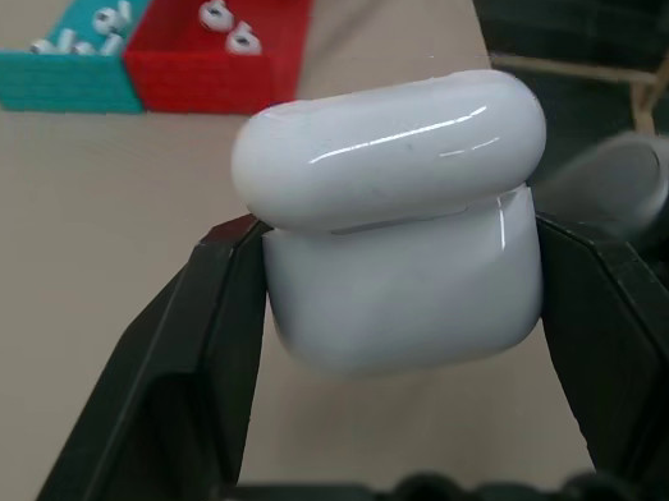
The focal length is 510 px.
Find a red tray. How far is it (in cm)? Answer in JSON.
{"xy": [179, 65], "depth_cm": 22.3}
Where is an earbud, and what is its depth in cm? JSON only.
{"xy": [242, 41], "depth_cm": 25.8}
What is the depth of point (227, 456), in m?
0.066
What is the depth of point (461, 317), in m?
0.082
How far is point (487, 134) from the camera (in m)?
0.074
